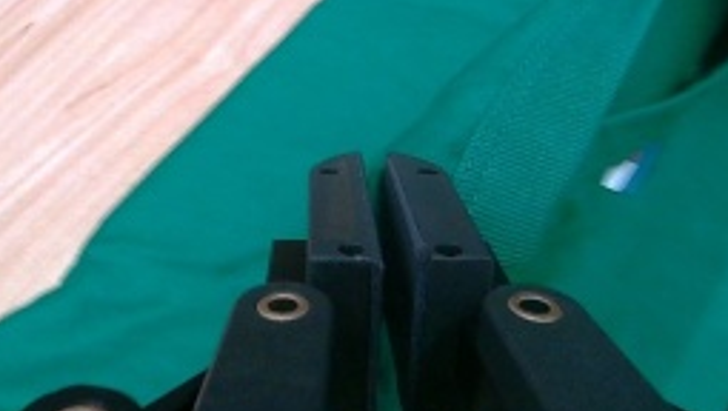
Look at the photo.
pixel [69, 52] depth estimate (inches):
9.9
closer to camera (pixel [252, 32] vs pixel [232, 409]):
pixel [232, 409]
spatial distance pixel [478, 64] to pixel [698, 389] (inches):
4.6
pixel [418, 75] depth (inches):
8.6
depth offset pixel [478, 64] relative to pixel [698, 389] (inches):
2.5
